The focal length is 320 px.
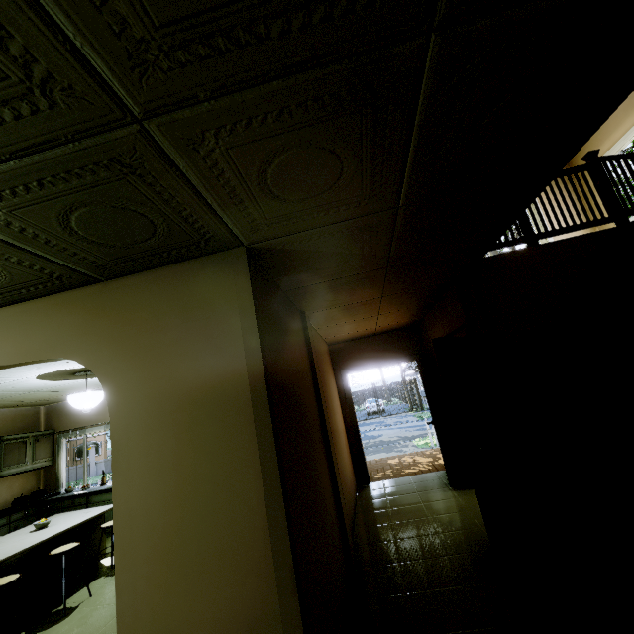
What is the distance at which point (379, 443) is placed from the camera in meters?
16.0

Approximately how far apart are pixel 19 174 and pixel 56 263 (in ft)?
2.48

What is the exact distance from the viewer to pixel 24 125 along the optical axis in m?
1.03

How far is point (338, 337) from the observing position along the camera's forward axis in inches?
239

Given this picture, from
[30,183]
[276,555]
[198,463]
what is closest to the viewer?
[30,183]

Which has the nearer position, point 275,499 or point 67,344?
point 275,499

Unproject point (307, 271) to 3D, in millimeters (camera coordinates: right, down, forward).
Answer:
(-79, -380, 2674)

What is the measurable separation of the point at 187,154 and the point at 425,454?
8060mm

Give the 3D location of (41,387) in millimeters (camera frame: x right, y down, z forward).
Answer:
(-4559, 1170, 5238)

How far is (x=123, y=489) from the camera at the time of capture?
72.1 inches

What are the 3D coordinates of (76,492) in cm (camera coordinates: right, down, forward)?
(-493, 361, 651)

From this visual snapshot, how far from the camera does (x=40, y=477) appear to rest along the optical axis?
7.06 m

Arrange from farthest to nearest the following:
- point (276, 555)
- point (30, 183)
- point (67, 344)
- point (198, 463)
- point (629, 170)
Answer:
point (629, 170) > point (67, 344) > point (198, 463) > point (276, 555) > point (30, 183)

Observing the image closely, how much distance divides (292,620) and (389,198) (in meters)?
2.28

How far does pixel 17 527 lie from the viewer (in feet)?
19.5

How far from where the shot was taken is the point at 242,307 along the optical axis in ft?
6.46

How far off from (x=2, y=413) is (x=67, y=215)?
787 centimetres

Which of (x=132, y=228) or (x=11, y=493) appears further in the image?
(x=11, y=493)

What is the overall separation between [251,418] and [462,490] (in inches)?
177

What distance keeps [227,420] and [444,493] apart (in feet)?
14.6

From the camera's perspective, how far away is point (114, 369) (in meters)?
2.01

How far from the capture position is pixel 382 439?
1695 cm

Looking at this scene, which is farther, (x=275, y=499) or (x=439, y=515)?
(x=439, y=515)
